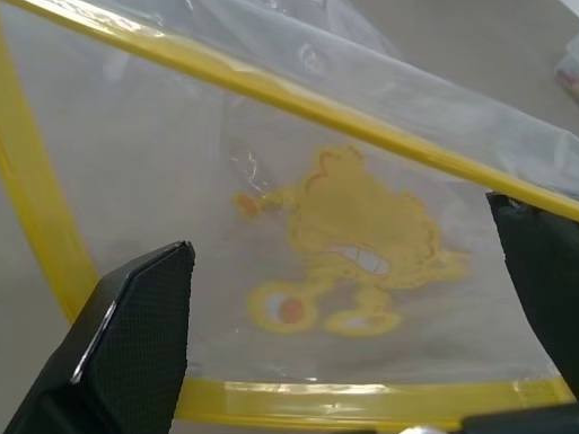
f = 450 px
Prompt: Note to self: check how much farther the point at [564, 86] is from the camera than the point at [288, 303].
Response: 226 millimetres

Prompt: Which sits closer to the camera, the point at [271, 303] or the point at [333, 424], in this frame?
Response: the point at [333, 424]

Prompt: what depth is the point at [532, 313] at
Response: 88 millimetres

